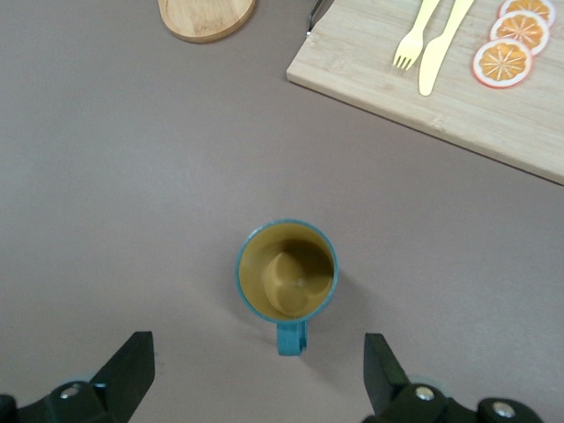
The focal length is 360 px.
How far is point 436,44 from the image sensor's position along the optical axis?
41.1 centimetres

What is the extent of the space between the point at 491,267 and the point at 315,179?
0.200 metres

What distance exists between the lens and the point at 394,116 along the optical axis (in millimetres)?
404

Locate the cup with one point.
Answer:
(287, 270)

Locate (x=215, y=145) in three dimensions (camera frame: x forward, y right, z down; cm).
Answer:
(43.9, -8.2, -8.1)

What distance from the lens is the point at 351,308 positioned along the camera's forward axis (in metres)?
0.357

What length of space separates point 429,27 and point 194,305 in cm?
41.8

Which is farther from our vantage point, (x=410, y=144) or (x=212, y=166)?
(x=212, y=166)

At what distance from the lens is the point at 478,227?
14.26 inches

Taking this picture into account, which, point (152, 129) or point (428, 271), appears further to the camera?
point (152, 129)

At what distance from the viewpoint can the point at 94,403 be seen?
0.098m

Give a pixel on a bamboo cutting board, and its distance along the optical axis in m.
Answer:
(500, 105), 0.382 m

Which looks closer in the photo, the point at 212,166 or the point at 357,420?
the point at 357,420

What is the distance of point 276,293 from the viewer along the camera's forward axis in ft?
1.211

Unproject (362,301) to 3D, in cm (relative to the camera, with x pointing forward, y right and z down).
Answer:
(35.7, 8.1, 9.1)

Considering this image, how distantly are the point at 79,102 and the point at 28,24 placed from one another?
19.3cm

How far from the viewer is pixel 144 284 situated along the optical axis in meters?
0.398

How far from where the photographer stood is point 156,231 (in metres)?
0.415

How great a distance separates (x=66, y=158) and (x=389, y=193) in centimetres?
41.1
